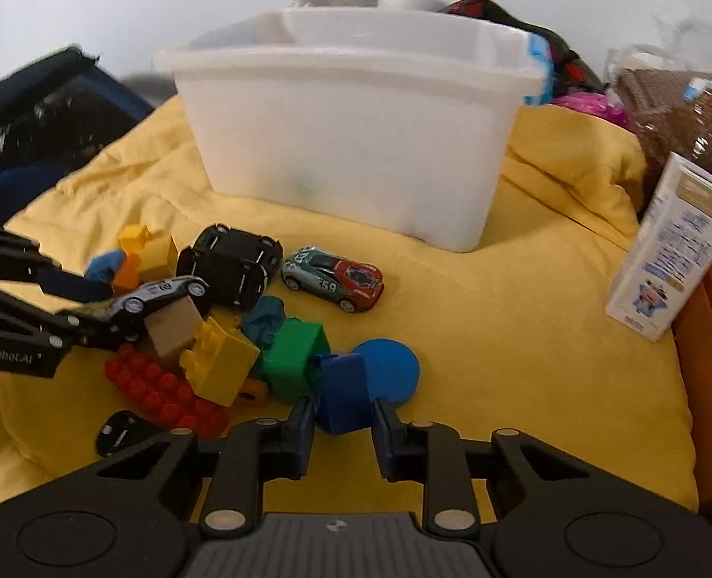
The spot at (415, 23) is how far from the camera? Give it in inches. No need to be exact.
Approximately 11 inches
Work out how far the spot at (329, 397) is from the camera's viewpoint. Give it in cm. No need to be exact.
Approximately 13 centimeters
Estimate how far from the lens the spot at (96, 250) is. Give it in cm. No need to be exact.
Approximately 26 centimeters
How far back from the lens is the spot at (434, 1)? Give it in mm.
Approximately 443 millimeters
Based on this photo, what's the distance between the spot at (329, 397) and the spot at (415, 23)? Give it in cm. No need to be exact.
Approximately 32 centimeters
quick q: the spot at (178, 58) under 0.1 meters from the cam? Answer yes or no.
No
